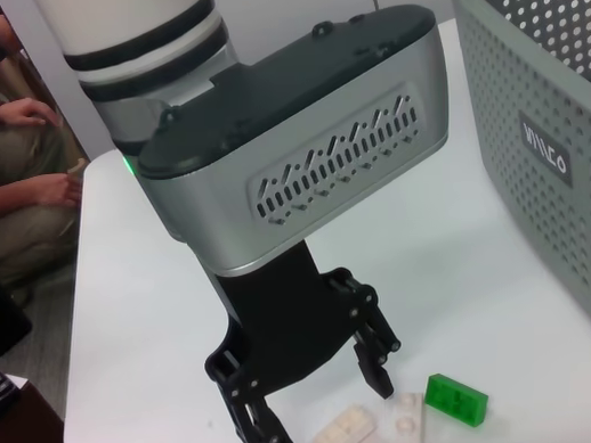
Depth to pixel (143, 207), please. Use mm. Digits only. 624
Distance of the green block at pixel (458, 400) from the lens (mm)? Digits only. 359
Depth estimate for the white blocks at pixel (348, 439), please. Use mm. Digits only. 368
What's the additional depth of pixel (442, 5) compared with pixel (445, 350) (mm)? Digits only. 405
